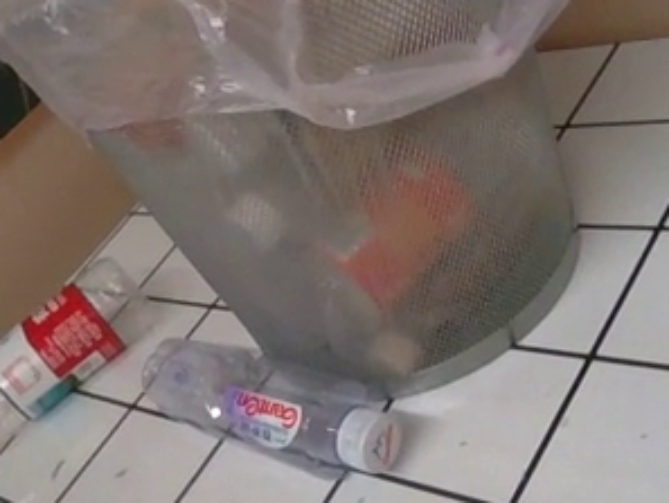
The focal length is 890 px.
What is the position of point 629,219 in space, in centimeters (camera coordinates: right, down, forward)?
(17.2, -1.7, 54.3)

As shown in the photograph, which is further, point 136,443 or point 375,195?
point 136,443

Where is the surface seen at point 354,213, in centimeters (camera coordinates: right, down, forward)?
(0.9, -1.7, 43.0)

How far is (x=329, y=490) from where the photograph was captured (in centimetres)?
47.6

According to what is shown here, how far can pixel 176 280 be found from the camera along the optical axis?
2.367ft

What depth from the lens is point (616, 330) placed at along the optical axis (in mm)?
481

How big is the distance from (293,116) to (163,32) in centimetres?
7.0

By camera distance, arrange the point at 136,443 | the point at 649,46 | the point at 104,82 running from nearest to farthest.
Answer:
the point at 104,82
the point at 136,443
the point at 649,46

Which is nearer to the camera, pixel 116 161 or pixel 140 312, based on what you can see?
pixel 116 161

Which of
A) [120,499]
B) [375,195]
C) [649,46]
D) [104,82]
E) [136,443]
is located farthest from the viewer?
[649,46]

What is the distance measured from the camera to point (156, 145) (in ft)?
1.322

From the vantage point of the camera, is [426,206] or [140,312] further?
[140,312]

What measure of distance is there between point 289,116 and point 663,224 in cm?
25.5

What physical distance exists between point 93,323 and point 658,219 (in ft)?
1.255

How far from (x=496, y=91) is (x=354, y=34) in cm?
10.4

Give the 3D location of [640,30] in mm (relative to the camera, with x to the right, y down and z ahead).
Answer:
(220, -157, 688)

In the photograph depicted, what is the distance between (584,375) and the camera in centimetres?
46.6

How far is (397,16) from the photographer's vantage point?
1.201 feet

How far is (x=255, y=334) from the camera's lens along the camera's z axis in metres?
0.516

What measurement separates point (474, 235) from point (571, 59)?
0.972 ft

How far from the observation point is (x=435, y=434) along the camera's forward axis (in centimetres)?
47.7

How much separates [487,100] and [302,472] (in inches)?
8.70

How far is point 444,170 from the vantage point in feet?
1.435
